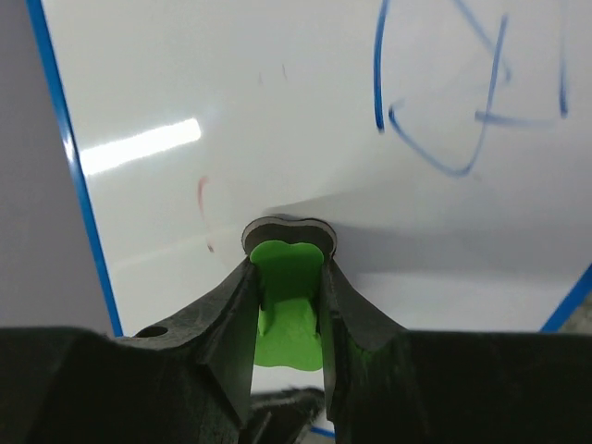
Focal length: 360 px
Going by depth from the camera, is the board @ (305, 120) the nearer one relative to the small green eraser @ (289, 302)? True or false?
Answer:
True
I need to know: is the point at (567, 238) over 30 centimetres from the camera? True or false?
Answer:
False
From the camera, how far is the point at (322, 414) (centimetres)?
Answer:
21.2 centimetres
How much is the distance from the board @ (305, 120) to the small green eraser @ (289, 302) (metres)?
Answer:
0.069 metres
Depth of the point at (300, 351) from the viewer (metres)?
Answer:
0.156 metres
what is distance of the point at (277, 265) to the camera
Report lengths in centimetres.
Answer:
13.4 centimetres
